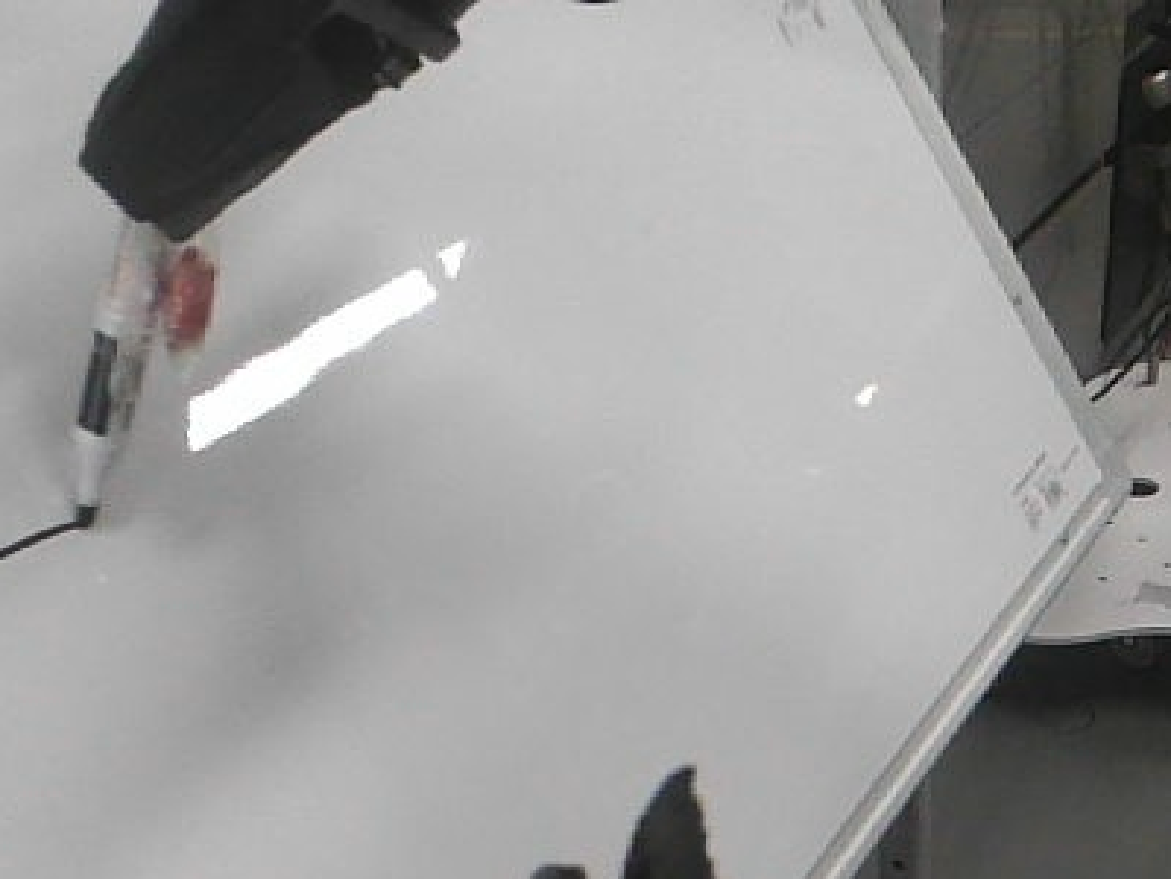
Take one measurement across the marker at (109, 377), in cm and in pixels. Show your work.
True size ≈ 8.6 cm
Endpoints: (76, 515), (147, 227)
Size in the image = √((147 − 76)² + (515 − 227)²) = 297 px
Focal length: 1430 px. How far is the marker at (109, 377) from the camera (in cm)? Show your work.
Depth = focal length × true size / size in the image = 1430 × 8.6 / 297 = 41.4 cm
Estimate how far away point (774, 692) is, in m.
0.572
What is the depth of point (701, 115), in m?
0.598
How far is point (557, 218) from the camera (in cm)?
53.9
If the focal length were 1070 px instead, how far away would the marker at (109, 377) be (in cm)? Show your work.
Depth = focal length × true size / size in the image = 1070 × 8.6 / 297 = 31.0 cm
